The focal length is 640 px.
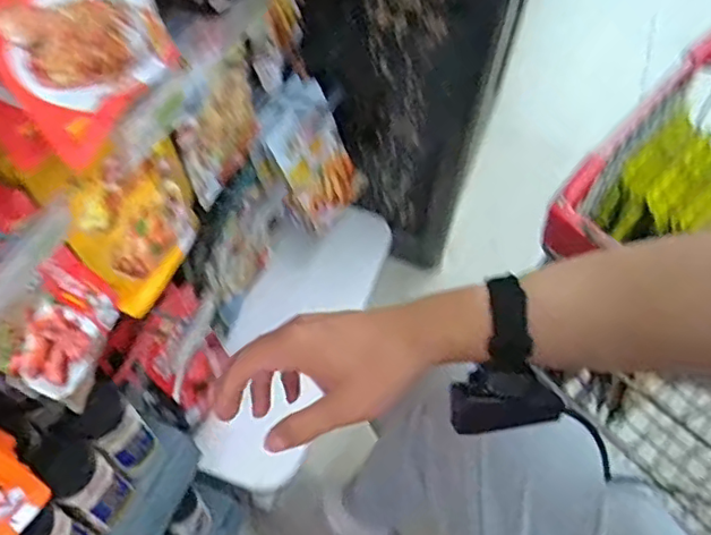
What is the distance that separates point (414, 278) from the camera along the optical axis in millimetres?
1326

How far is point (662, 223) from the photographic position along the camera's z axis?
2.168 ft

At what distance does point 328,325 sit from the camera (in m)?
0.419

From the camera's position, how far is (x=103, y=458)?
618 millimetres

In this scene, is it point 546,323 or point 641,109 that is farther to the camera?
point 641,109

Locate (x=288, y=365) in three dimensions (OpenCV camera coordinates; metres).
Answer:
(-0.045, 0.065, 0.424)

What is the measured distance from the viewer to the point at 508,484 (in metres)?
0.559

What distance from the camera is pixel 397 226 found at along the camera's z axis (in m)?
1.252

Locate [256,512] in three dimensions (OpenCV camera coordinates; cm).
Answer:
(-15.5, 38.2, 99.6)

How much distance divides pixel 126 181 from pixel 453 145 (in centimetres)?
65.6

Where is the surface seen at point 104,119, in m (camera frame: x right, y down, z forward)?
(-0.198, -0.117, 0.505)

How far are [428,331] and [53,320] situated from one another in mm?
335

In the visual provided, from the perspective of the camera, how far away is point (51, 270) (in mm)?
550

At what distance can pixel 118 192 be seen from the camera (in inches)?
24.22

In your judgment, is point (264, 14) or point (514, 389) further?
point (264, 14)

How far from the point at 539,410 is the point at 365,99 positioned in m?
0.742

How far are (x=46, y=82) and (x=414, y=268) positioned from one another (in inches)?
36.91

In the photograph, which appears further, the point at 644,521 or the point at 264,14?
the point at 264,14

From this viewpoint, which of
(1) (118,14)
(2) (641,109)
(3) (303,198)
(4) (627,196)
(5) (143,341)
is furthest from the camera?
(3) (303,198)

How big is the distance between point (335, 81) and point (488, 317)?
71.3cm

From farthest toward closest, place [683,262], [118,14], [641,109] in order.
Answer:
[641,109] → [118,14] → [683,262]

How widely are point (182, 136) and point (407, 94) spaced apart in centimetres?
45.3

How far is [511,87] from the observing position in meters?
1.740
